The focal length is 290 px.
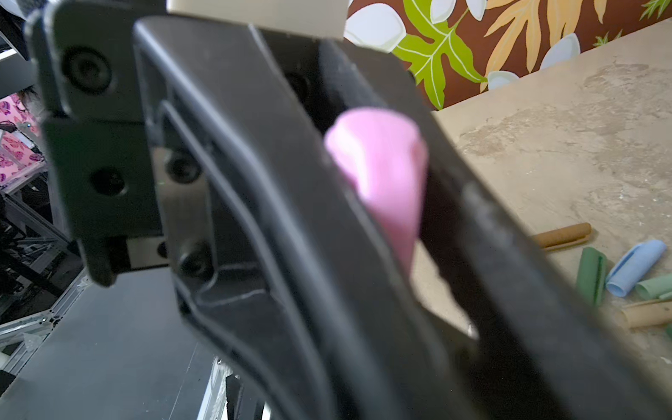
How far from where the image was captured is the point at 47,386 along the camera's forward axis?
1.416ft

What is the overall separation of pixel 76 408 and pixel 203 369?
0.200 meters

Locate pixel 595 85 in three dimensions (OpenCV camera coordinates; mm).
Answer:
(380, -171, 418)

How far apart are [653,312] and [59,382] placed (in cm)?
69.8

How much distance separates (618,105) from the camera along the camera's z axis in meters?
0.370

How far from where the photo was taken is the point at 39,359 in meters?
0.489

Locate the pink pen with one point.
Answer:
(377, 173)

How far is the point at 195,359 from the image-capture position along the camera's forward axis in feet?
1.148

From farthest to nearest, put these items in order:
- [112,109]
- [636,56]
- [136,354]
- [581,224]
[636,56]
[136,354]
[581,224]
[112,109]

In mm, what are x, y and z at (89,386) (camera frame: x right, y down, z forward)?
(-341, 229, 396)

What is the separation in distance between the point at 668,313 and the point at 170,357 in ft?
1.614

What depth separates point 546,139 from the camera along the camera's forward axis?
37.8 centimetres

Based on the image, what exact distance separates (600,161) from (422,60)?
33.6 centimetres

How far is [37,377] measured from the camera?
1.492ft

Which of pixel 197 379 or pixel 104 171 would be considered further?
pixel 197 379

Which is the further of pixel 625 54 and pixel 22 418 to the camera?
pixel 625 54

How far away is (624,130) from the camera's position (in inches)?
13.30

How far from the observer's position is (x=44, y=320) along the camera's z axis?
1.797 ft
